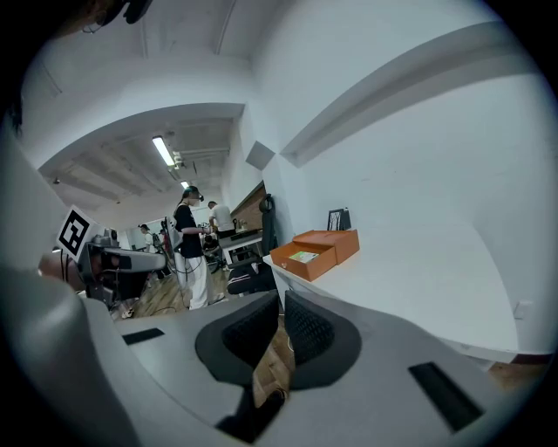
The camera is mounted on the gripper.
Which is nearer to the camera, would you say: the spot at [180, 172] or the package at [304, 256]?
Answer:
The package at [304, 256].
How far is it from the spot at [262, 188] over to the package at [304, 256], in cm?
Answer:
Roughly 188.1 centimeters.
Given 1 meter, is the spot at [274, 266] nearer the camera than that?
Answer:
Yep.
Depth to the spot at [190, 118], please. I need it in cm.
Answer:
Roughly 111.6 centimeters.
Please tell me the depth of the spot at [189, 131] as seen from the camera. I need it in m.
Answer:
Roughly 2.322 meters.
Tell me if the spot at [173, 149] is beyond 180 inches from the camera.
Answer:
Nope.
